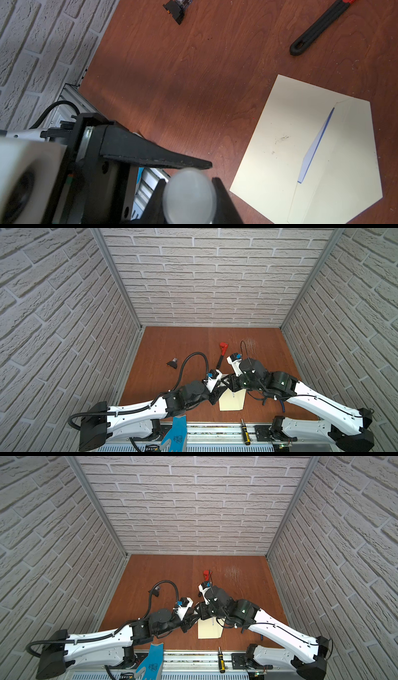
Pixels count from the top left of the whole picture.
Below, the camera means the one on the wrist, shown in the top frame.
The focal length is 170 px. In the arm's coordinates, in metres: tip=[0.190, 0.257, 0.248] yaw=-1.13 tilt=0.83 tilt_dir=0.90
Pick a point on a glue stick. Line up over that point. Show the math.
Glue stick: pixel (190, 204)
Spot straight below the gripper: (187, 187)
Gap right in the image ≈ 0.009 m
Gap up in the image ≈ -0.003 m
Image right, in the arm's axes = (cos(yaw), sin(yaw)) = (cos(-1.13), sin(-1.13)) = (0.427, -0.904)
Image up, in the arm's axes = (-sin(yaw), cos(yaw)) = (0.904, 0.427)
Move = gap right * image right + gap up * image up = 0.009 * (0.427, -0.904) + (-0.003) * (0.904, 0.427) = (0.001, -0.009) m
Target = tip + move = (0.190, 0.257) + (0.001, -0.009) = (0.191, 0.248) m
Length of the move = sqrt(0.001^2 + (-0.009)^2) = 0.009 m
Lined up already (within 0.02 m)? 0.009 < 0.02, so yes
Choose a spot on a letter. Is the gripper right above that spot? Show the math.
Letter: pixel (316, 143)
Spot straight below the gripper: (187, 187)
Gap right in the image ≈ 0.113 m
Gap up in the image ≈ 0.016 m
Image right, in the arm's axes = (cos(yaw), sin(yaw)) = (cos(-1.13), sin(-1.13)) = (0.427, -0.904)
Image up, in the arm's axes = (-sin(yaw), cos(yaw)) = (0.904, 0.427)
Move = gap right * image right + gap up * image up = 0.113 * (0.427, -0.904) + 0.016 * (0.904, 0.427) = (0.063, -0.095) m
Target = tip + move = (0.190, 0.257) + (0.063, -0.095) = (0.253, 0.162) m
Length of the move = sqrt(0.063^2 + (-0.095)^2) = 0.114 m
Lined up (within 0.02 m)? 0.114 >= 0.02, so no
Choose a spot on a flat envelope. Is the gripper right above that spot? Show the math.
Flat envelope: pixel (282, 153)
Spot straight below the gripper: (187, 187)
Gap right in the image ≈ 0.062 m
Gap up in the image ≈ 0.002 m
Image right, in the arm's axes = (cos(yaw), sin(yaw)) = (cos(-1.13), sin(-1.13)) = (0.427, -0.904)
Image up, in the arm's axes = (-sin(yaw), cos(yaw)) = (0.904, 0.427)
Move = gap right * image right + gap up * image up = 0.062 * (0.427, -0.904) + 0.002 * (0.904, 0.427) = (0.028, -0.055) m
Target = tip + move = (0.190, 0.257) + (0.028, -0.055) = (0.218, 0.202) m
Length of the move = sqrt(0.028^2 + (-0.055)^2) = 0.062 m
Lined up (within 0.02 m)? 0.062 >= 0.02, so no
